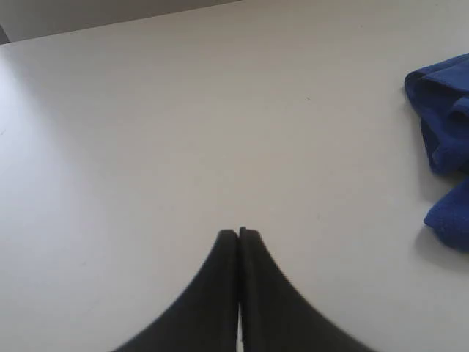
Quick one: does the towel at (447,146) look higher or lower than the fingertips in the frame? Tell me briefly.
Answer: The towel at (447,146) is higher in the frame.
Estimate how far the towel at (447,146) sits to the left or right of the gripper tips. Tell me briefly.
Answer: 6.4in right, more or less.
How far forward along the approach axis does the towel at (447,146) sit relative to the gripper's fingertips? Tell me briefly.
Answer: About 6.5in along the axis.
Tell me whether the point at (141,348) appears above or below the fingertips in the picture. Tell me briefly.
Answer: The point at (141,348) appears below the fingertips in the picture.
